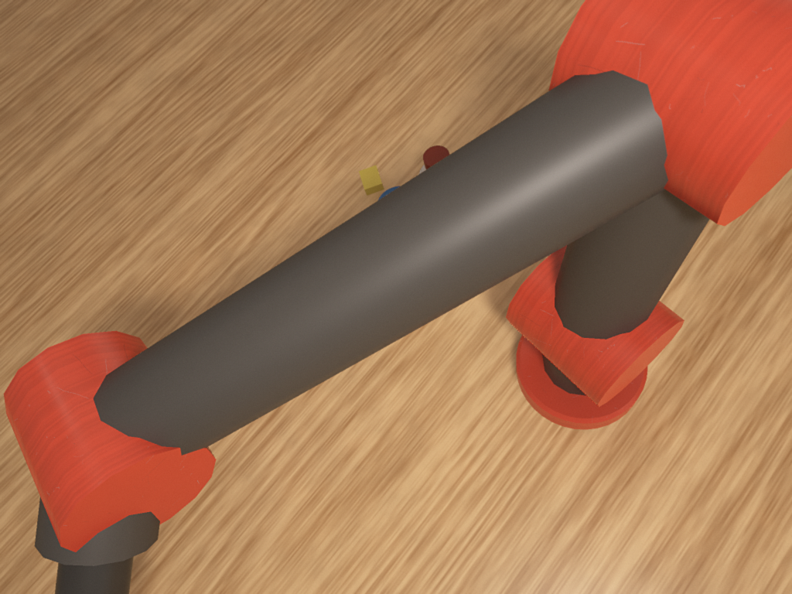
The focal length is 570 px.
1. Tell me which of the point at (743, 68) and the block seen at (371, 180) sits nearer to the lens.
The point at (743, 68)
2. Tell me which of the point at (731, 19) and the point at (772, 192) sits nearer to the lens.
The point at (731, 19)
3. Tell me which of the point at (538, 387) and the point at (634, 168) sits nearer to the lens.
The point at (634, 168)
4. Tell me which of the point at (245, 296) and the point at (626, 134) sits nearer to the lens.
The point at (626, 134)
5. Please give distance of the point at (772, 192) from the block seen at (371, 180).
Roughly 48.0 centimeters
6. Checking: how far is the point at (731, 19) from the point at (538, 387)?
Roughly 39.6 centimeters
